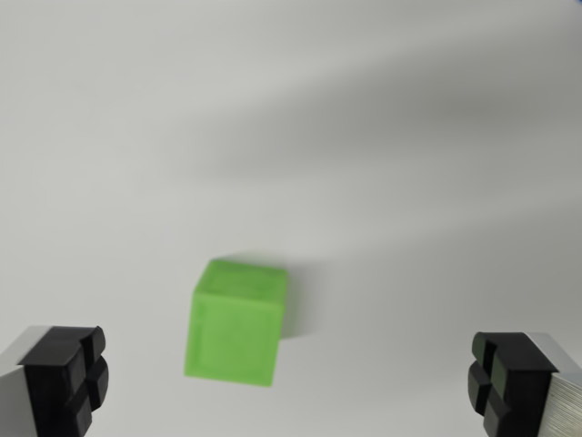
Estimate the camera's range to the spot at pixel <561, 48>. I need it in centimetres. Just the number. 26.5
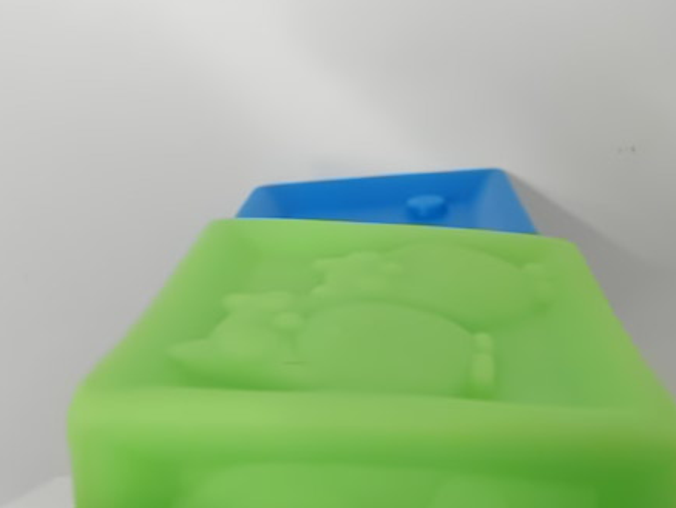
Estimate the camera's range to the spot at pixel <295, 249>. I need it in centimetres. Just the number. 9.9
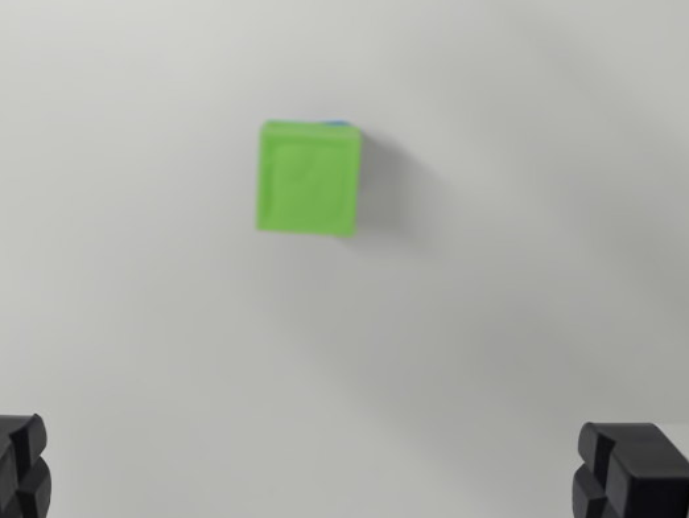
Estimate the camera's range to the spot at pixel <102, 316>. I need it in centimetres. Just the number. 46.4
